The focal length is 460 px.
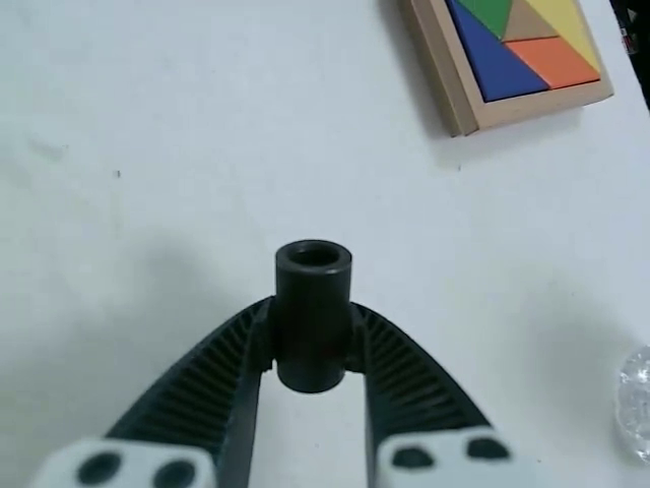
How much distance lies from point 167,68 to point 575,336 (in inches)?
8.47

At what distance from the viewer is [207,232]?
5.78 inches

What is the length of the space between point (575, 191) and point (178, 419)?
237 mm

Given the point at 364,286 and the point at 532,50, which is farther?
the point at 532,50

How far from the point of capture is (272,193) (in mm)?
161

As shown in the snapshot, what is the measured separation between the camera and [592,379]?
0.741 feet

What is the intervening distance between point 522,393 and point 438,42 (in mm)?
155

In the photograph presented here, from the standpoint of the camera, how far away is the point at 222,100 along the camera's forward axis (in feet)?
0.519

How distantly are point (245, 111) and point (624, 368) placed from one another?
22.8 centimetres

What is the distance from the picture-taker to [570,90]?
229 mm

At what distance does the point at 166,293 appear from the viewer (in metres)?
0.137

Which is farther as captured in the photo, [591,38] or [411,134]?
[591,38]

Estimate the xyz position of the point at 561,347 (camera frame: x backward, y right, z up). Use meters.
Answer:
(-0.219, 0.108, -0.049)

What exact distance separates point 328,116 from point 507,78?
8.6 cm

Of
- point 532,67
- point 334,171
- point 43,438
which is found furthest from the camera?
point 532,67

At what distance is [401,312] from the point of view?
17.8 centimetres

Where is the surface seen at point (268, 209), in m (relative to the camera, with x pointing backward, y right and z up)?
(-0.159, -0.023, 0.012)

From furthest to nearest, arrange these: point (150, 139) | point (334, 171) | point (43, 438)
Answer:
point (334, 171) > point (150, 139) > point (43, 438)

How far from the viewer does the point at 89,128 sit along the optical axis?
136 mm

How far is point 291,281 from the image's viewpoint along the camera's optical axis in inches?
4.31

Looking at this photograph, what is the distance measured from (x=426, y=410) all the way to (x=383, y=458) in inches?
0.65

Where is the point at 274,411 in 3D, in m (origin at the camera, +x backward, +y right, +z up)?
(-0.146, -0.019, -0.053)
